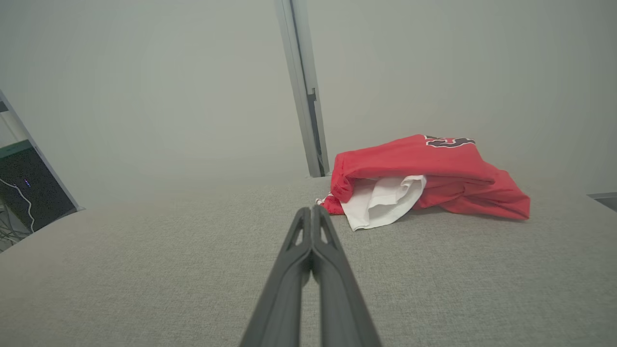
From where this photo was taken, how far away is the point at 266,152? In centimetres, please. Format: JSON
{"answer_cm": 74.0}
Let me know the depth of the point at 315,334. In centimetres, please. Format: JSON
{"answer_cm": 18.8}
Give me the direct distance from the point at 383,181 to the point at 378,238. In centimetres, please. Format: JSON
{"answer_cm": 7.9}
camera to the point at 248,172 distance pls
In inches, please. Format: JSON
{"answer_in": 30.6}
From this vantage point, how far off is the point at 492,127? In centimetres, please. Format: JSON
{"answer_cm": 64.8}
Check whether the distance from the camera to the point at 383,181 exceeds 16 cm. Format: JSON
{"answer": true}
